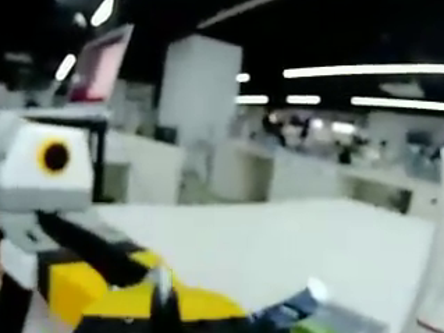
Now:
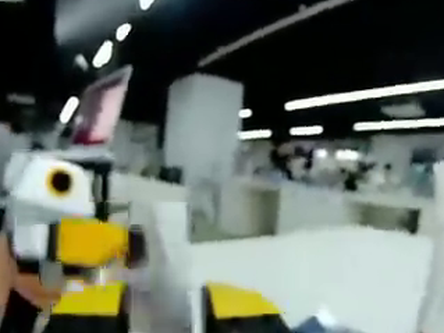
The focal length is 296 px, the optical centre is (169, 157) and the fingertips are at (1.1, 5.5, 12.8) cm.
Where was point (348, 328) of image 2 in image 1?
[340, 304]
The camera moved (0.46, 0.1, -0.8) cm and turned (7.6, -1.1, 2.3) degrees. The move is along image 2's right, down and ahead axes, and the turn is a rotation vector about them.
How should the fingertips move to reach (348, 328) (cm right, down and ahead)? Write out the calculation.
Match in image 1: (340, 304)
Lens distortion: too large to triangulate
Depth by eye ≈ 24.6 cm
Right of the camera ≈ 20.2 cm
Down from the camera ≈ 19.2 cm
Offset = (right, down, depth) − fingertips = (20.2, 19.2, 24.6) − (1.1, 5.5, 12.8) = (19.1, 13.7, 11.8) cm
Between the fingers? no
